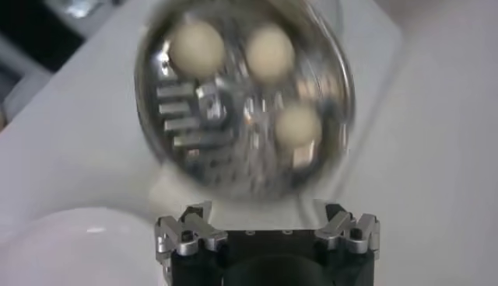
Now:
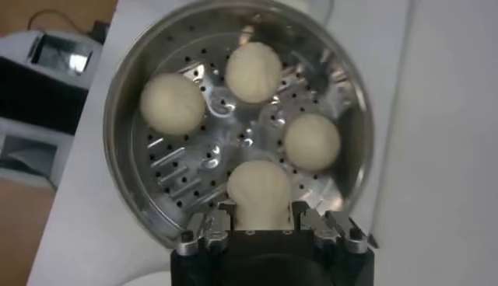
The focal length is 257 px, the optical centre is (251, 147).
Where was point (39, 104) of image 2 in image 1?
[27, 26]
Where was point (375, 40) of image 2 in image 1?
[360, 85]
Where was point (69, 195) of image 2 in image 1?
[46, 107]
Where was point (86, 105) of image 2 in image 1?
[99, 33]
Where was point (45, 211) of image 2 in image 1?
out of view
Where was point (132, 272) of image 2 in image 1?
[81, 205]
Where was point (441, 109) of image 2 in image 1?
[395, 155]
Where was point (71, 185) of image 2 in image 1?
[53, 98]
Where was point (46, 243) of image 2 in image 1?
out of view
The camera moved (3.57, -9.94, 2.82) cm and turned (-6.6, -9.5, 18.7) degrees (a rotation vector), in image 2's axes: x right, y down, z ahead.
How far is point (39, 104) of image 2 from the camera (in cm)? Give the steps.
In image 1: (27, 26)
Lens distortion: small
With the camera's turn undone = (27, 26) rotated by (6.6, 9.5, -18.7) degrees = (58, 74)
Disparity in y = 74 - 104 = -30 px
Pixels from centre = 74 - 147 = -73 px
Depth = (focal length · move down - pixels from centre · move ahead) / disparity = (257 · (-9.94) - (-73) · 2.82) / (-30) = (-2554.58 - (-205.86)) / (-30) = -2348.72 / (-30) = 78.3 cm
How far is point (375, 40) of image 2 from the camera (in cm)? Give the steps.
In image 1: (360, 85)
Lens distortion: small
With the camera's turn undone = (360, 85) rotated by (6.6, 9.5, -18.7) degrees = (385, 2)
Disparity in y = 2 - 40 = -38 px
Pixels from centre = 2 - 147 = -145 px
Depth = (focal length · move down - pixels from centre · move ahead) / disparity = (257 · (-9.94) - (-145) · 2.82) / (-38) = (-2554.58 - (-408.9)) / (-38) = -2145.68 / (-38) = 56.5 cm
